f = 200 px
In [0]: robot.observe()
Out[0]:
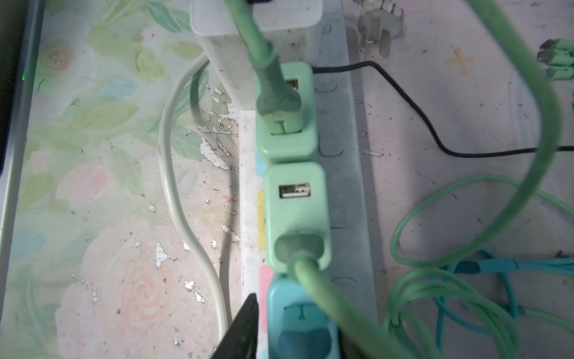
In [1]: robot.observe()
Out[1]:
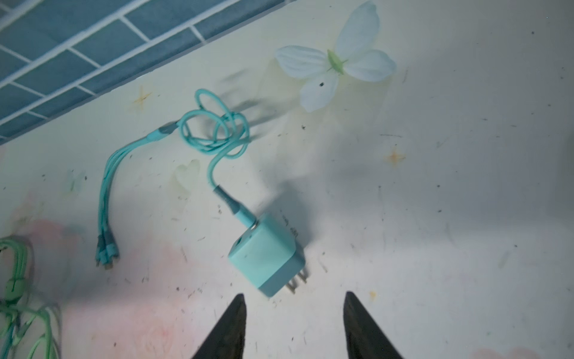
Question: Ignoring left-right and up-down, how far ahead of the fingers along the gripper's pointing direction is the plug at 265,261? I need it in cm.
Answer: roughly 4.7 cm

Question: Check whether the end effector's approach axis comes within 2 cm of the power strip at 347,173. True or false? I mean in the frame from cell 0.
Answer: false

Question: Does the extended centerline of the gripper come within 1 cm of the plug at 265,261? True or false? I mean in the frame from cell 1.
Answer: false

